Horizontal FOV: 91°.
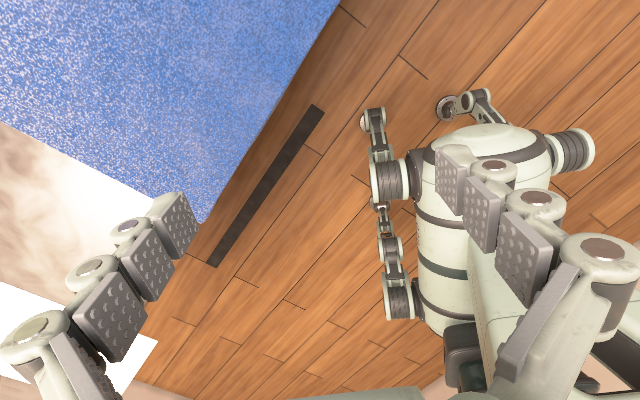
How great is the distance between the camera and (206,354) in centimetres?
183.5

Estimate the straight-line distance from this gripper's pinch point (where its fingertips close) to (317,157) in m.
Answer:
1.111

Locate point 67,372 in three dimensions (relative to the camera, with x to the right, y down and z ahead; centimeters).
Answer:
(-5.7, 3.9, 7.1)

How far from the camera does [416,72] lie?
1.099 metres

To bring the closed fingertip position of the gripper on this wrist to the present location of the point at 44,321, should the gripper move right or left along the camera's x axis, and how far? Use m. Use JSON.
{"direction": "left", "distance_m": 0.069}

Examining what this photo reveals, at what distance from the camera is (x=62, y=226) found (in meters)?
0.443

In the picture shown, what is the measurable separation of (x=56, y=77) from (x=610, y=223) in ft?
6.312

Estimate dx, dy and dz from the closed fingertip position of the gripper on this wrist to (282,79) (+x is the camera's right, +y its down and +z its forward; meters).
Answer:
(-0.032, -0.113, 0.160)

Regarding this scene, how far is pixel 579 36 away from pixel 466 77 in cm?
37.0

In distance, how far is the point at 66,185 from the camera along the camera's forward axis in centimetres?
41.3

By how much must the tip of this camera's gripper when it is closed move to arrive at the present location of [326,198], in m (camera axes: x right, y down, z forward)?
(0.032, -0.002, 1.190)

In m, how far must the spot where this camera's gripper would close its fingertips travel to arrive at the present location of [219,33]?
0.221

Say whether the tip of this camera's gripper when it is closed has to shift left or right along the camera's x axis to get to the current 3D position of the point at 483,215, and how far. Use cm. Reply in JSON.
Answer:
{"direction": "right", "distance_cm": 5.8}

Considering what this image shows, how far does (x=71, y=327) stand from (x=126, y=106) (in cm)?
29.5

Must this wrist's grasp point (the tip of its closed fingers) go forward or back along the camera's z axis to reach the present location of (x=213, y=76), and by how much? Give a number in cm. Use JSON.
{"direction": "forward", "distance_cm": 15.8}

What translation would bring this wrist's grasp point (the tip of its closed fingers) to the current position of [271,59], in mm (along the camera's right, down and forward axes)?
(-41, -129, 151)

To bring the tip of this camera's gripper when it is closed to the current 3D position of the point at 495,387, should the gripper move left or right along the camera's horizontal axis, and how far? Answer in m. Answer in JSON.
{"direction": "right", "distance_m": 0.037}

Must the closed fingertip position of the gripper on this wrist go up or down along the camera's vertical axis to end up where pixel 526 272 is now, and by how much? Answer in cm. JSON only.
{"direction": "down", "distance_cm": 2.4}

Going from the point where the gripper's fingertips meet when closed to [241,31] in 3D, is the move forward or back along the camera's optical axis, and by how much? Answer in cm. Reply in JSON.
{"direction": "forward", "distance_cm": 13.9}

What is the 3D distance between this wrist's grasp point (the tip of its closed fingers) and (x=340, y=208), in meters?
1.219
